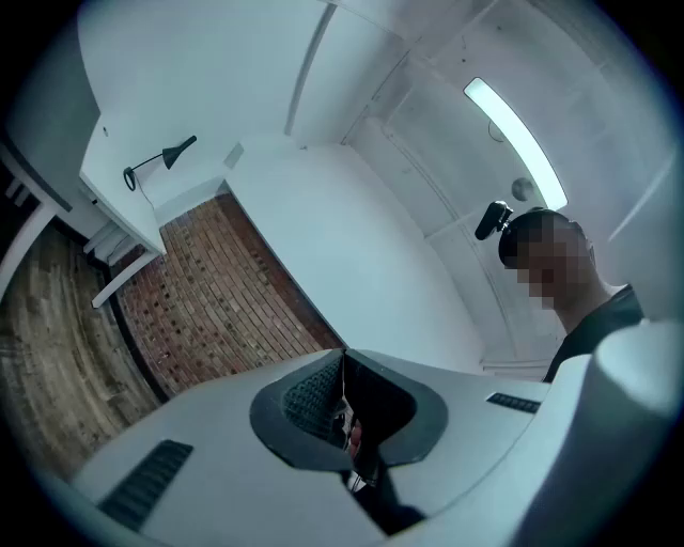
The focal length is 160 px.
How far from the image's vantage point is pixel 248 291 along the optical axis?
105.5 cm

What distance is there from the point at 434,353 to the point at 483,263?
3.771ft

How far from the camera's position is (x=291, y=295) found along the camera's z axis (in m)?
1.174

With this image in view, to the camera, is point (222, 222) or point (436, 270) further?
point (436, 270)

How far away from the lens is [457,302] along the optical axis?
1.811 m

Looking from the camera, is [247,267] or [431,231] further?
[431,231]

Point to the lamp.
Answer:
(169,158)

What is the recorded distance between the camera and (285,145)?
3.942ft

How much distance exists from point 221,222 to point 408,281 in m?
1.753

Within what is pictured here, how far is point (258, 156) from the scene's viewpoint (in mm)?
1108

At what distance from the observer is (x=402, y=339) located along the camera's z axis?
1.314 m

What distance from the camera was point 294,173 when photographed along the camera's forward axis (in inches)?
52.41

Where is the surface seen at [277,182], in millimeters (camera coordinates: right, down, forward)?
(-536, -768, 1234)

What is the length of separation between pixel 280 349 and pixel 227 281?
615 mm

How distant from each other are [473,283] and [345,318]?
1.700 metres

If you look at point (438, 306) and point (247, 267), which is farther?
point (438, 306)

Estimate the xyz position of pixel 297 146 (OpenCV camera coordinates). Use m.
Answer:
(-0.435, -1.291, 1.400)

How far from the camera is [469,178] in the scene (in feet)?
4.056
